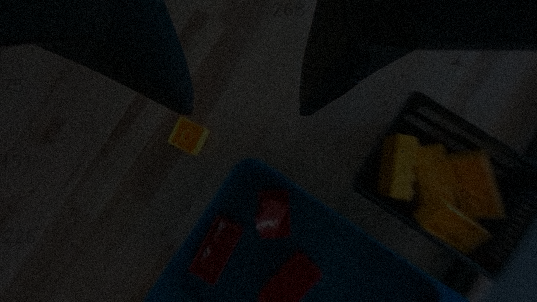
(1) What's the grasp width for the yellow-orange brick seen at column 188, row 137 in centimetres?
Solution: roughly 3.8 cm
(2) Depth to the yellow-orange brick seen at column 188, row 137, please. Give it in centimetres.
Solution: roughly 30.4 cm
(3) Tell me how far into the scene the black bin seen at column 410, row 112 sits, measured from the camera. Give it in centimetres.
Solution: roughly 28.3 cm
